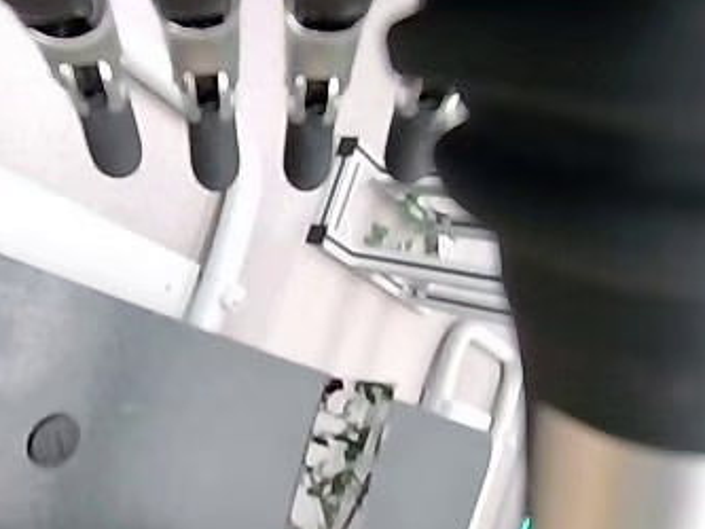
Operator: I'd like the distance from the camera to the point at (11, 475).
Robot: About 0.242 m
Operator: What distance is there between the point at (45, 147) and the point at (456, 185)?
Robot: About 0.724 m
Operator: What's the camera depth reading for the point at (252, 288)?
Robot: About 1.011 m
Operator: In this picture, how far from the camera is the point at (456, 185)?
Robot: About 0.070 m
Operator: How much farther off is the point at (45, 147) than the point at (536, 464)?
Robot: About 0.624 m
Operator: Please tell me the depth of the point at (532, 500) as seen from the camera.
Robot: About 0.080 m
